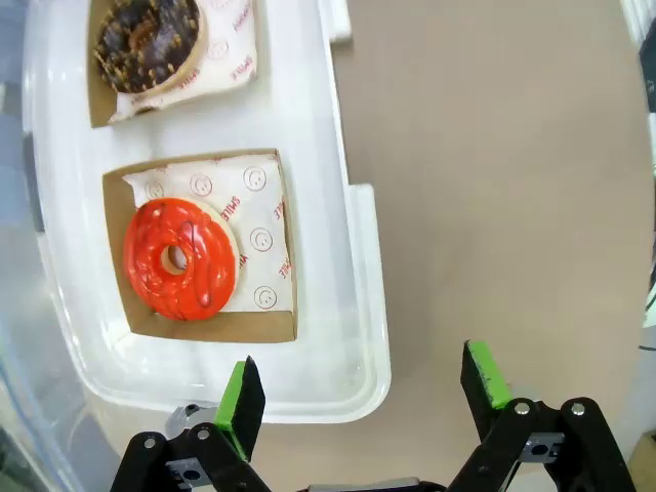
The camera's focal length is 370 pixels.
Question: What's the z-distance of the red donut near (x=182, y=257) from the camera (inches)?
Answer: 10.0

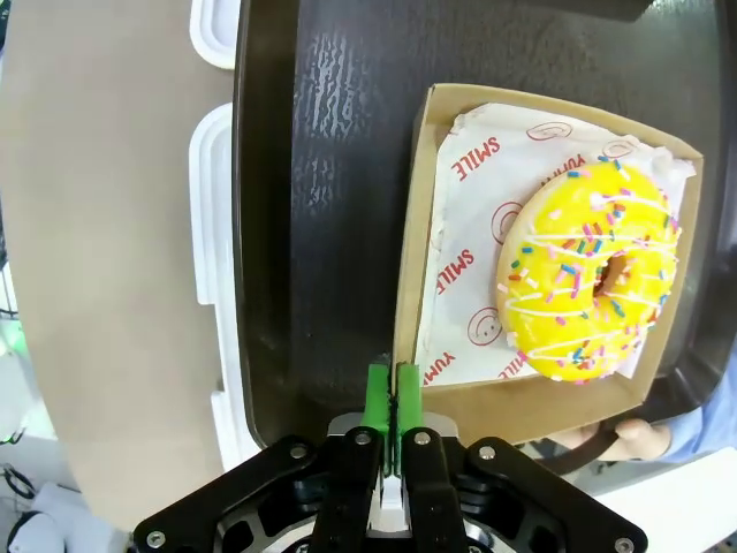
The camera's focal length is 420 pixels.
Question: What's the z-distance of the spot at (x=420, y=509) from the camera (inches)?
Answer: 3.0

